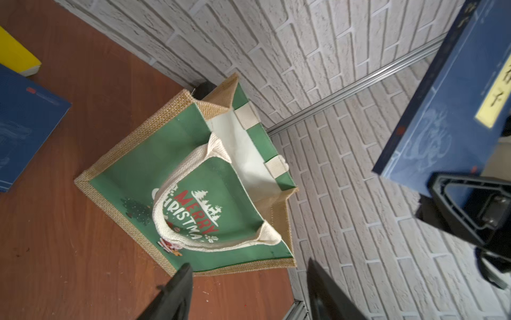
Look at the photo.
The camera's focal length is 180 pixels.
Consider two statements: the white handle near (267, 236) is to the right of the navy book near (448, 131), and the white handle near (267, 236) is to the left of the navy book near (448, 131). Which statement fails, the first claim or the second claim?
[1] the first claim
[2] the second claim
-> [1] the first claim
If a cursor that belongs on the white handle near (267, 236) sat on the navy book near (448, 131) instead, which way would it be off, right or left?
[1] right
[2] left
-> [1] right
